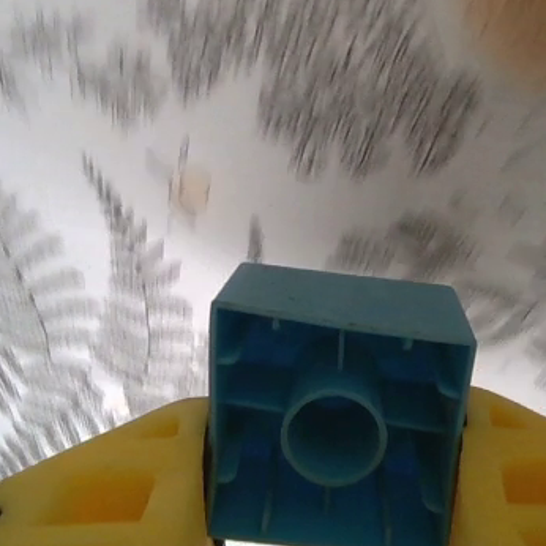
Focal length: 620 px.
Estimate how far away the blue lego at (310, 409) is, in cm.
7.6
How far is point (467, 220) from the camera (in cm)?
13.8
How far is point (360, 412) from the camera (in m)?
0.078
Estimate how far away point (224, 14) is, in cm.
14.0
